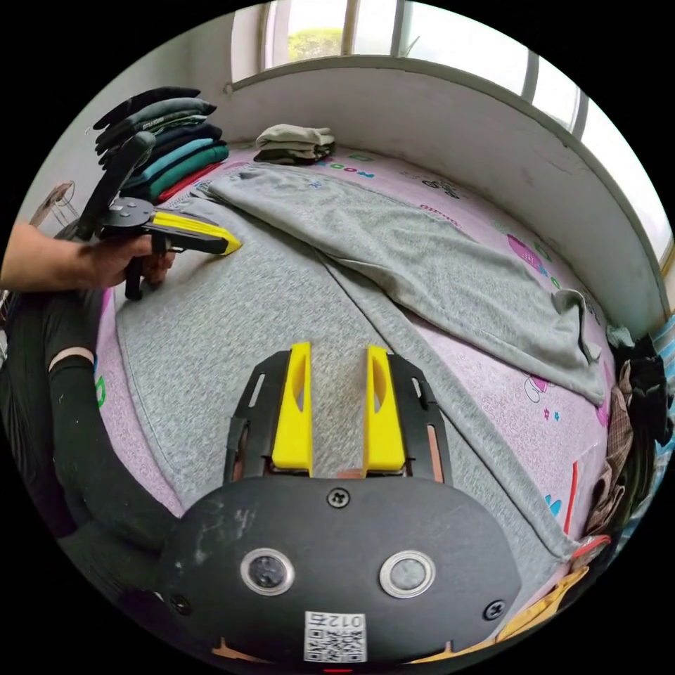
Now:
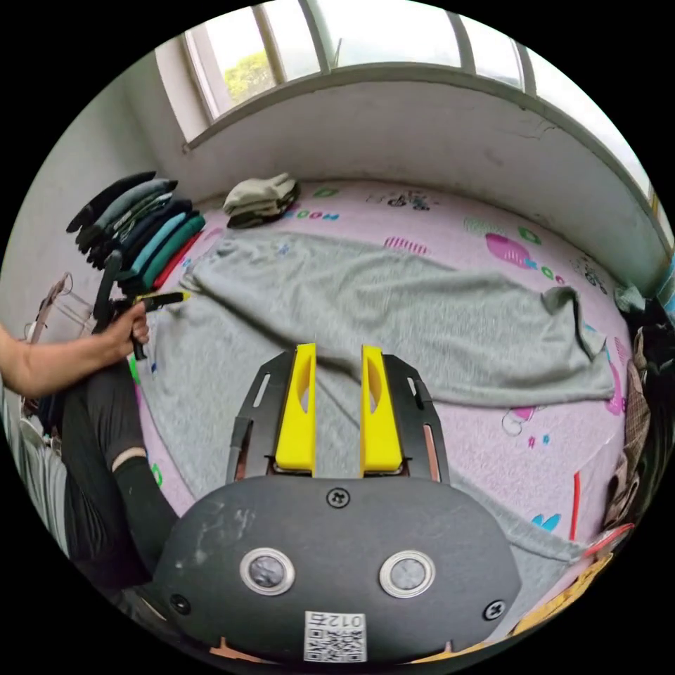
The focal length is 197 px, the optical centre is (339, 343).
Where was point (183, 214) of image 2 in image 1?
[211, 140]
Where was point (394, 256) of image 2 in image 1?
[429, 217]
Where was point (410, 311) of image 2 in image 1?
[444, 261]
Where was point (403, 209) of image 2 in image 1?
[435, 190]
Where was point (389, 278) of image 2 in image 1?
[425, 230]
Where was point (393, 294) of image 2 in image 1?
[430, 242]
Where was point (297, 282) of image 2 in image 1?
[330, 207]
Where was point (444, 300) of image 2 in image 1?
[474, 263]
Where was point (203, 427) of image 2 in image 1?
[176, 331]
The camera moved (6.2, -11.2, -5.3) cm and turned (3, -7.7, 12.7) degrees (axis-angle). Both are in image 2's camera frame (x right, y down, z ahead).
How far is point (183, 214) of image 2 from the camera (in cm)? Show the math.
Match in image 1: (211, 140)
Lens distortion: too large to triangulate
Depth by eye: about 59.6 cm
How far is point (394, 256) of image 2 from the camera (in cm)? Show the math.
Match in image 1: (429, 217)
Lens distortion: too large to triangulate
Depth by eye: about 40.7 cm
